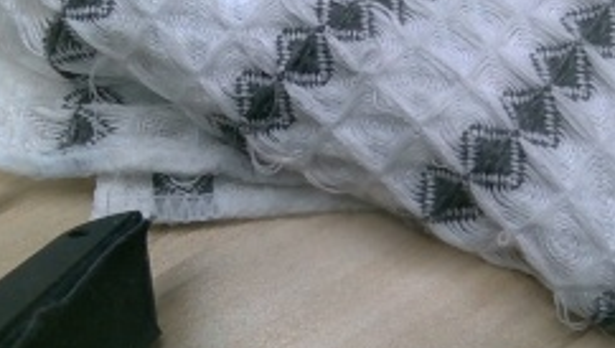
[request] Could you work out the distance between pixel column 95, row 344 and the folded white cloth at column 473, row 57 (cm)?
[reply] 7.8
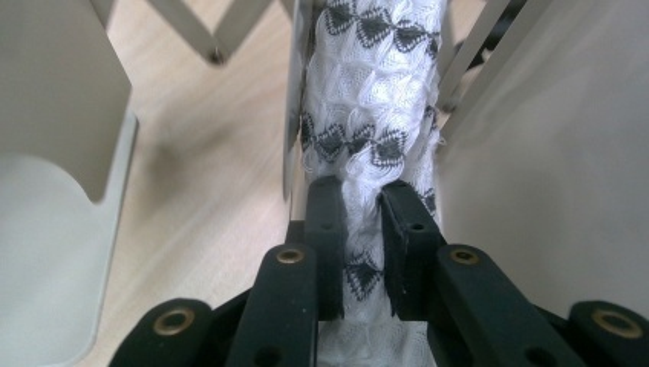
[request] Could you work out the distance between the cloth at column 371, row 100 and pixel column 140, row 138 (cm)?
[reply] 15.9
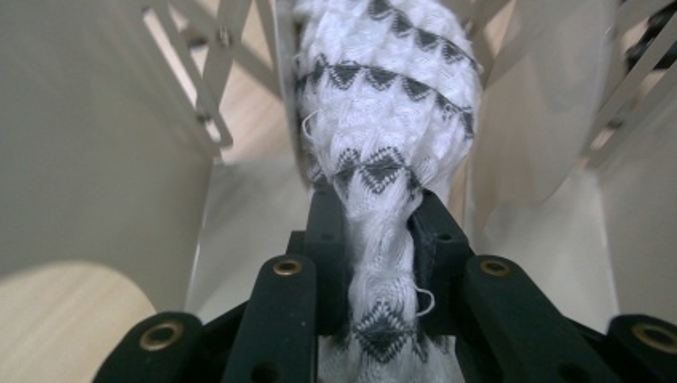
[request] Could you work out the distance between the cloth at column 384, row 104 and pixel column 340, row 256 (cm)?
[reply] 4.2
